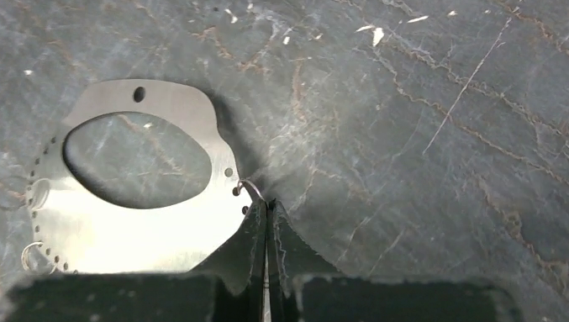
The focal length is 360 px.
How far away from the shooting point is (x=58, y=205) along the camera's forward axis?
0.216 m

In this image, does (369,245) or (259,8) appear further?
(259,8)

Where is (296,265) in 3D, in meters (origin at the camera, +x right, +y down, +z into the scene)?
(0.003, 0.024, 0.082)

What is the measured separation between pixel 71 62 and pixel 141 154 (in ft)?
0.262

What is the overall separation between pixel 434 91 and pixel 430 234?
5.9cm

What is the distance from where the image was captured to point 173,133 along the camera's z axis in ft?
0.638

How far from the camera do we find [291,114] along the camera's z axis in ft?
0.568

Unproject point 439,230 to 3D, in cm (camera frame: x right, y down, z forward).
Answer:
(6.4, 2.9, 15.1)

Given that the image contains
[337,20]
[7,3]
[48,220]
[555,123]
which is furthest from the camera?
[7,3]

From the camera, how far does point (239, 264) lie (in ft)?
0.268

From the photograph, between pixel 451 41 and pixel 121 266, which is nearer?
pixel 451 41

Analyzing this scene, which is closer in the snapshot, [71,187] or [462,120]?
[462,120]

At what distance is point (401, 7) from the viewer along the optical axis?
15.9 centimetres

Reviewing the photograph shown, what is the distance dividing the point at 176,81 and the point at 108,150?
0.059 metres

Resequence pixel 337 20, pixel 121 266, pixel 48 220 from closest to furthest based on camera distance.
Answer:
pixel 337 20 → pixel 121 266 → pixel 48 220

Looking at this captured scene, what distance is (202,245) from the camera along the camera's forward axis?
18.0cm

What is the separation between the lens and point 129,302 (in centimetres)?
3.1

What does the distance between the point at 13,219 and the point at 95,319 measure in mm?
263

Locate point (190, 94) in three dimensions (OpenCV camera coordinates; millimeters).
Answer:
(-49, -34, 186)

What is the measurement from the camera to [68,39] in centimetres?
22.2

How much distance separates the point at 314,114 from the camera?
0.557 feet

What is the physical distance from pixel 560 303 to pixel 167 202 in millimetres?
178

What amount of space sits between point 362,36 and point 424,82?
0.111ft
